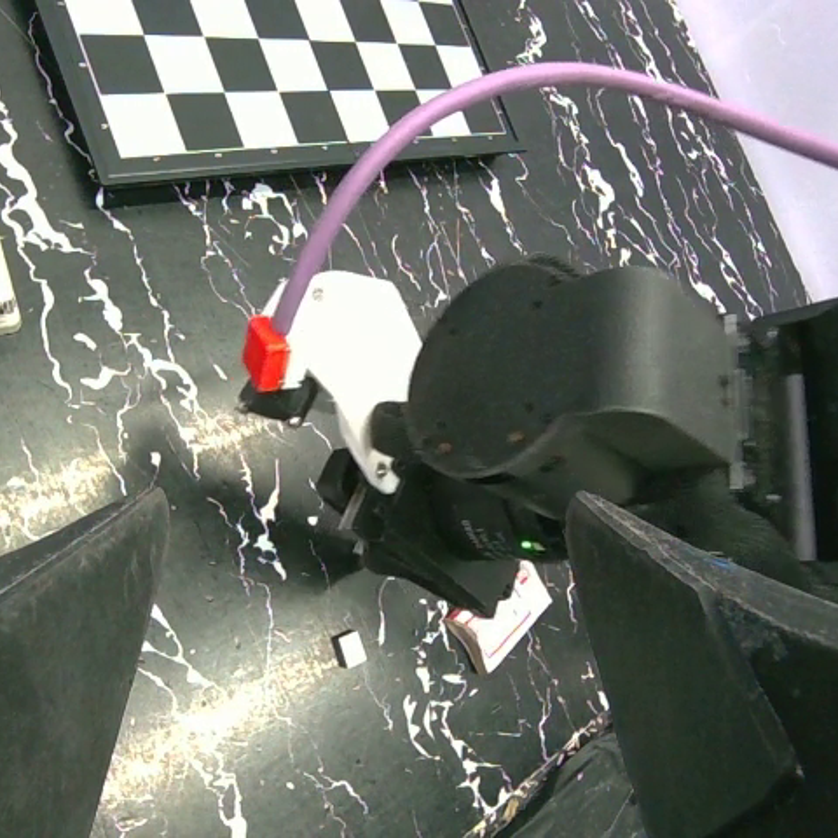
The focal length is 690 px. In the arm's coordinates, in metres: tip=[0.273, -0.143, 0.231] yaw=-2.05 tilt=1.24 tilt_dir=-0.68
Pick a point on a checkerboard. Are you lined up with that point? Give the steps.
Checkerboard: at (187, 88)
Spot straight below the gripper: (143, 581)
Gap right in the picture ≈ -0.011 m, ignoring height (the point only appears right of the landing spot because of the viewpoint)
Gap up in the picture ≈ 0.267 m
Picture right, in the arm's axes = (cos(yaw), sin(yaw)) = (cos(-2.05), sin(-2.05)) = (-0.461, -0.887)
Picture up, in the arm's axes = (-sin(yaw), cos(yaw)) = (0.887, -0.461)
Move = gap right × picture right + gap up × picture up = -0.011 × (-0.461, -0.887) + 0.267 × (0.887, -0.461) = (0.242, -0.113) m
Goal = tip + move = (0.273, -0.143) + (0.242, -0.113) = (0.515, -0.256) m
Length of the move = √(0.242² + (-0.113)²) = 0.267 m
Lined up (within 0.02 m)? 0.267 ≥ 0.02, so no
